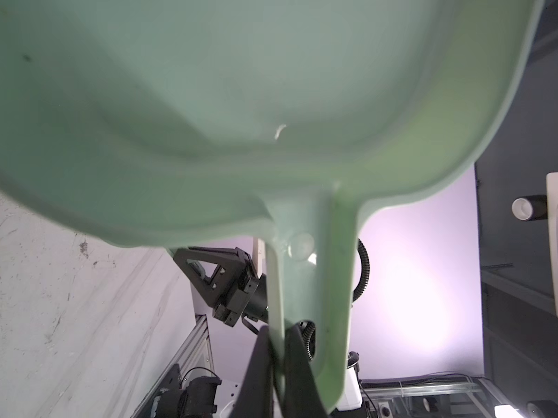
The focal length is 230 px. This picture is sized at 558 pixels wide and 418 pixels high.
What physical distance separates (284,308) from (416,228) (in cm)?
78.8

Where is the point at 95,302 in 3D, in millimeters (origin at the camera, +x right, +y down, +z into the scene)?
(-318, 151, 413)

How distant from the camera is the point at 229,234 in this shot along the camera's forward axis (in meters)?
0.062

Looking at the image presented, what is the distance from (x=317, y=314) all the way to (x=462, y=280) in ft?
2.928

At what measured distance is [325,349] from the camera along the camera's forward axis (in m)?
0.092

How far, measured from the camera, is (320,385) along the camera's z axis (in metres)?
0.091

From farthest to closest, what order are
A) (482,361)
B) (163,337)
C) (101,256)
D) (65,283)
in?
(482,361) → (163,337) → (101,256) → (65,283)

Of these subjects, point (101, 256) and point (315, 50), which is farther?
point (101, 256)

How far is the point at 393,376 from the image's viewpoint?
81.2cm

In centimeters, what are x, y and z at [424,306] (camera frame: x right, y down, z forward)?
(47.5, 29.7, 77.2)

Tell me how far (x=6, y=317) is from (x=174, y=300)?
0.387 metres

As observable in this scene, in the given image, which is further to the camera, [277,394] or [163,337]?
[163,337]

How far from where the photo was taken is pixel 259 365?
0.070 meters

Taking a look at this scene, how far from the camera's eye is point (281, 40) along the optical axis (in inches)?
2.48

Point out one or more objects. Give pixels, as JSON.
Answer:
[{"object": "dustpan", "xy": [205, 108]}]

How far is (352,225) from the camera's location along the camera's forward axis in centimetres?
7.1

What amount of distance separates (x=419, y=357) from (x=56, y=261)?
998 mm

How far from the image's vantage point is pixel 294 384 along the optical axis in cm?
6.7
